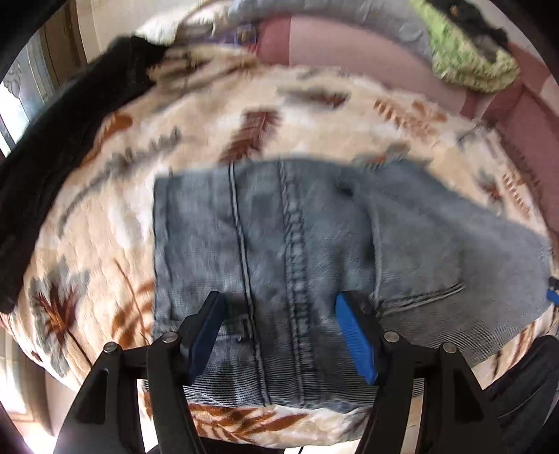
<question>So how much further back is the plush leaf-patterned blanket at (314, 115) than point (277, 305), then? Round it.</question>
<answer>About 16 centimeters.</answer>
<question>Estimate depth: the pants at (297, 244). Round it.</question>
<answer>About 13 centimeters.</answer>
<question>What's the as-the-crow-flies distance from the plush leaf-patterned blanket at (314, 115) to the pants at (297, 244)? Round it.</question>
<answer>About 25 centimeters.</answer>
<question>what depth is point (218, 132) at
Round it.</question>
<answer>About 24 centimeters.</answer>
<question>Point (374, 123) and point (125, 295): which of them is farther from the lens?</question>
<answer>Point (374, 123).</answer>
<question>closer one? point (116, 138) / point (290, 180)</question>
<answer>Point (290, 180).</answer>
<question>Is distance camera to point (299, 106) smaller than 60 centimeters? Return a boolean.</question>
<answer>True</answer>
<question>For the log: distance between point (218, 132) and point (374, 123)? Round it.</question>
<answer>About 25 centimeters.</answer>
